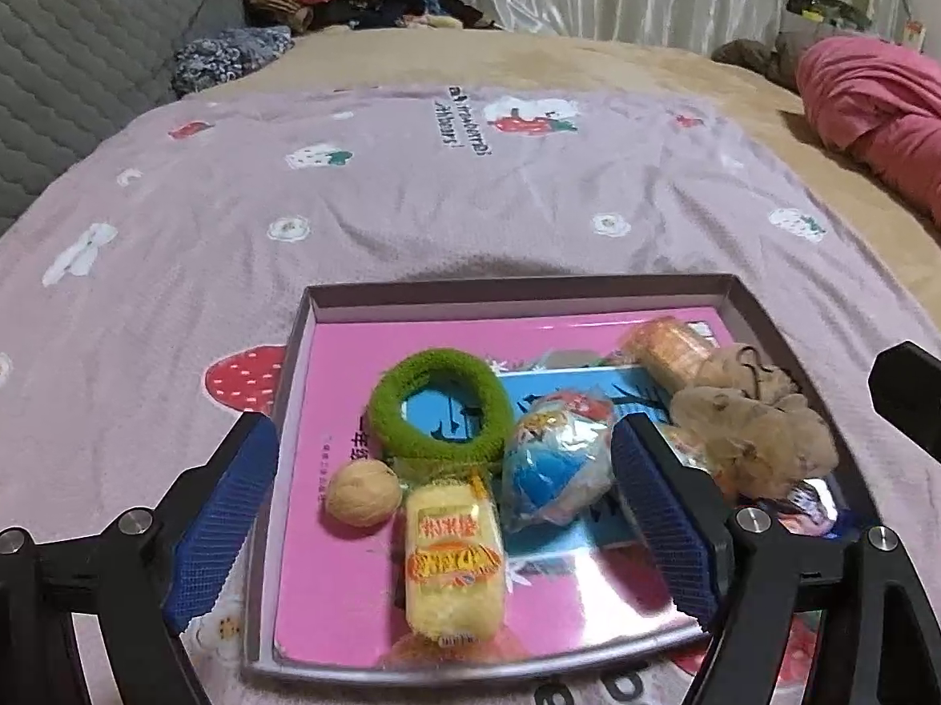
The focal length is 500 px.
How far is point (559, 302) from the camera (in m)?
0.33
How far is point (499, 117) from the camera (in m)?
0.63
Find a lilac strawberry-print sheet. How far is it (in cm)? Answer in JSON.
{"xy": [90, 363], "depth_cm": 27.2}
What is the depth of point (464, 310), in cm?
32.3
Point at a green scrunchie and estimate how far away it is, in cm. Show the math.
Location: (441, 363)
Edges: (370, 398), (511, 411)
Size in the image = √((511 − 370)² + (411 − 398)²) = 142 px
Real size ≈ 7.4 cm
Distance from the camera = focal length × real size / size in the image = 500 × 7.4 / 142 = 26.1 cm
